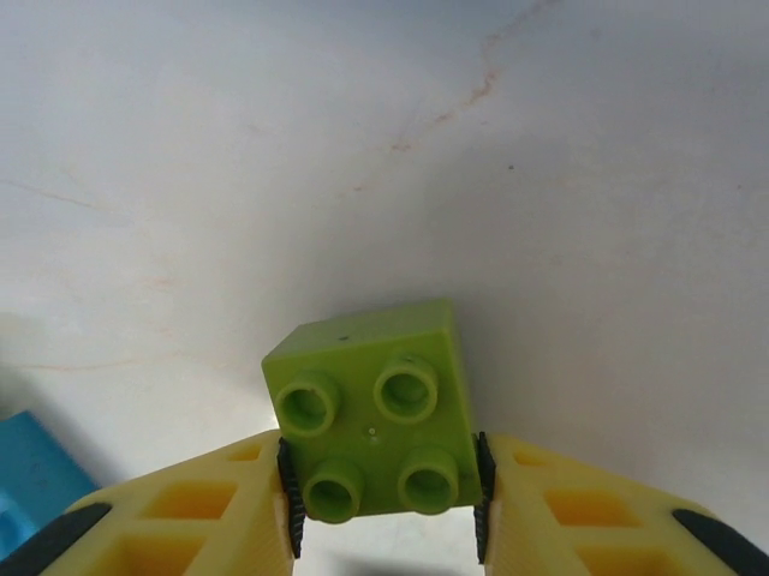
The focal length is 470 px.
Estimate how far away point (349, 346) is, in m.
0.079
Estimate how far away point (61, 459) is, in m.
0.126
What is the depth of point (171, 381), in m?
0.117
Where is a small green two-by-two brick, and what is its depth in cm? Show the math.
Position in the image: (367, 387)
Edge pixels: (283, 434), (467, 401)
Size in pixels = √((467 - 283)² + (434 - 401)²) = 187 px
Actual size ≈ 3.2 cm
Distance from the camera = focal length · actual size / size in pixels = 470 · 3.2 / 187 = 8.0 cm
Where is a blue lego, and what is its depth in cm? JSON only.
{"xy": [41, 480], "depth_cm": 11.9}
